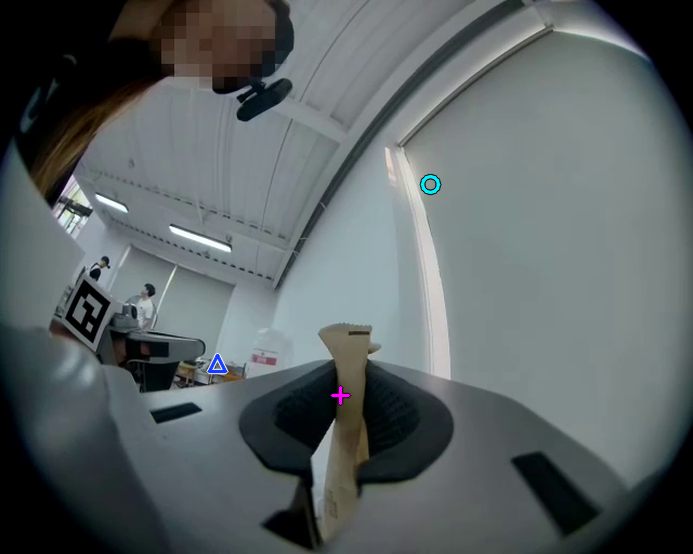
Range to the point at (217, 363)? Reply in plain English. 10.6 feet.
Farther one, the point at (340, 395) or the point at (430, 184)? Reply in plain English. It would be the point at (430, 184).
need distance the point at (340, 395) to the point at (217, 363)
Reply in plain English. About 16.5 feet.
